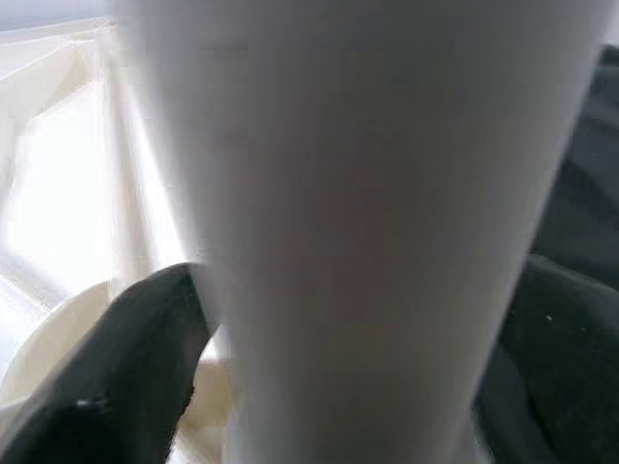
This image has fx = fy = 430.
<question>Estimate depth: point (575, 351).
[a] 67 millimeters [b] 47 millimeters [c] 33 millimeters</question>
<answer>a</answer>
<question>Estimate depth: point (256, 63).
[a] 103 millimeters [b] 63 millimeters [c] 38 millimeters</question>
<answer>b</answer>
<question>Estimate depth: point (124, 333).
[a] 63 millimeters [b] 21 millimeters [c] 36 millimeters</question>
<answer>a</answer>
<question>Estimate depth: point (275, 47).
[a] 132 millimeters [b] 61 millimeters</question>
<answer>b</answer>
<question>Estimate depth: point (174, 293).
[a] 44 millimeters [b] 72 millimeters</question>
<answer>b</answer>
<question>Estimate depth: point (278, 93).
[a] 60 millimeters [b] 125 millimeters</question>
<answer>a</answer>
